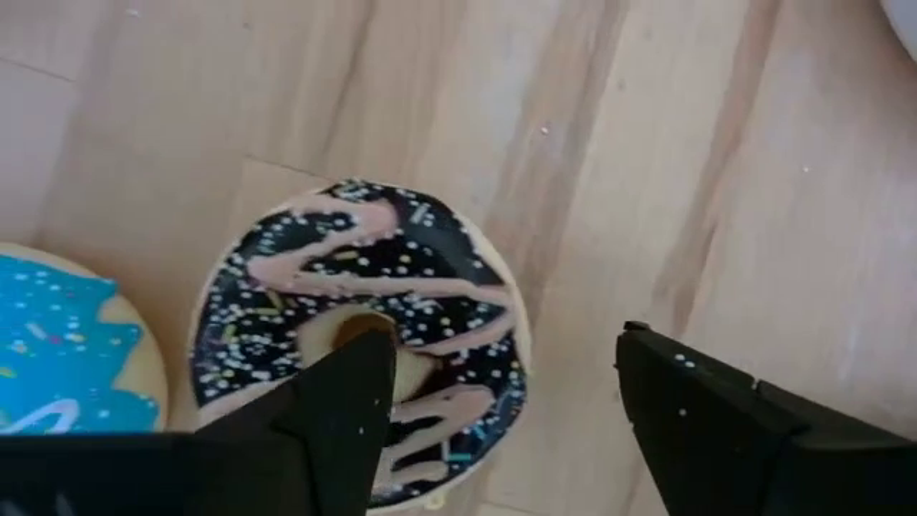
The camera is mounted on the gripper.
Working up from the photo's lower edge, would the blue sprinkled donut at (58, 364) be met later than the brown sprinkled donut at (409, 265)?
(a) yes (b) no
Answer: b
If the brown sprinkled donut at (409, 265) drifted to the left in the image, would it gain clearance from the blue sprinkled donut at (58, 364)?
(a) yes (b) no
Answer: b
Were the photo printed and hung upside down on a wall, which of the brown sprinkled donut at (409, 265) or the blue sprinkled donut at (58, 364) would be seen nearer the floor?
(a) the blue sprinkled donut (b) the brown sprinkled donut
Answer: b
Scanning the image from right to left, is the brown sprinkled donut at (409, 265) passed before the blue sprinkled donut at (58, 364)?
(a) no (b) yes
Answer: b
